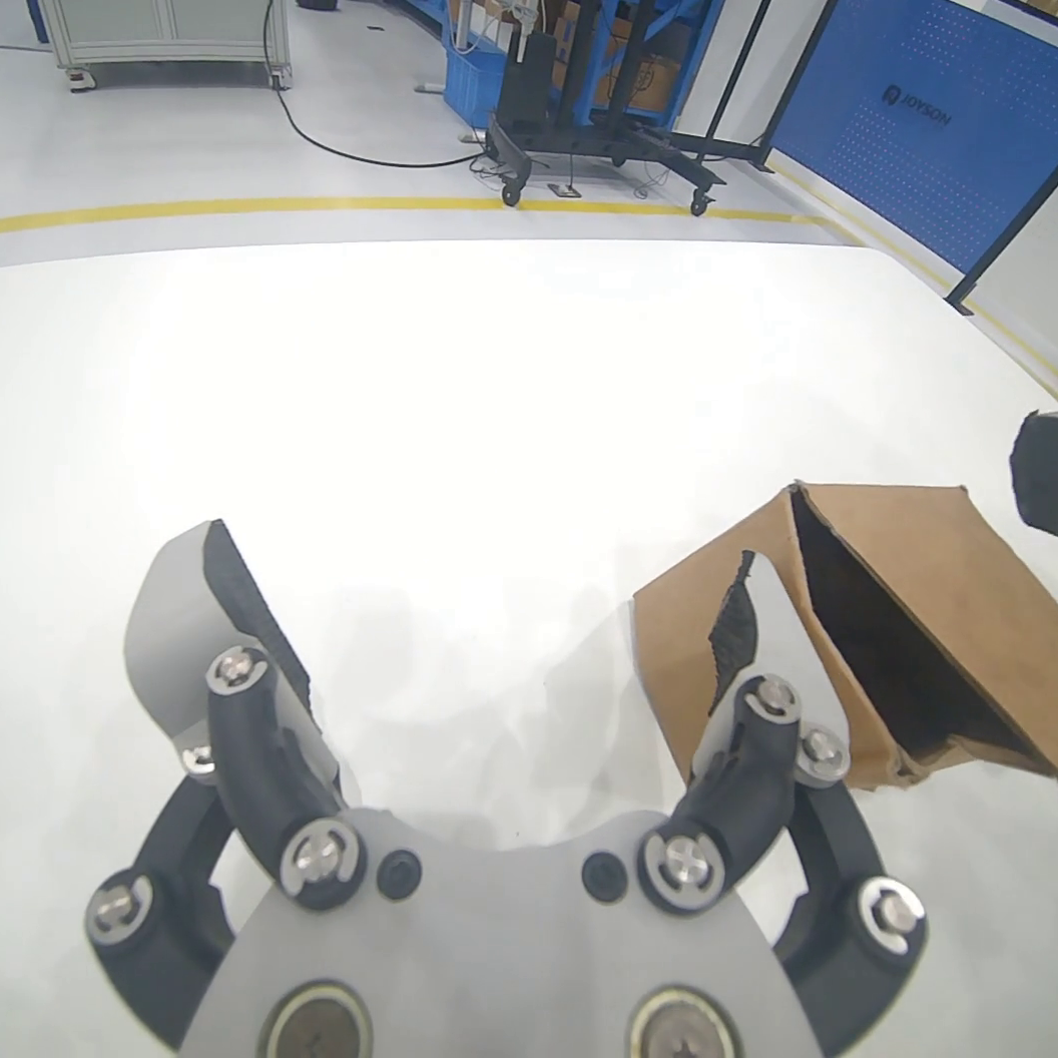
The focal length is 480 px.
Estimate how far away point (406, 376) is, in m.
0.233
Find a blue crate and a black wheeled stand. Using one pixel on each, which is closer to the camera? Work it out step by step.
Blue crate: at (475, 75), depth ≈ 210.2 cm
Black wheeled stand: at (523, 130), depth ≈ 185.6 cm
Comparison: 185.6 < 210.2
Closer: black wheeled stand
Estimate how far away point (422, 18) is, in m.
3.439
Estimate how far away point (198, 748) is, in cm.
7.5
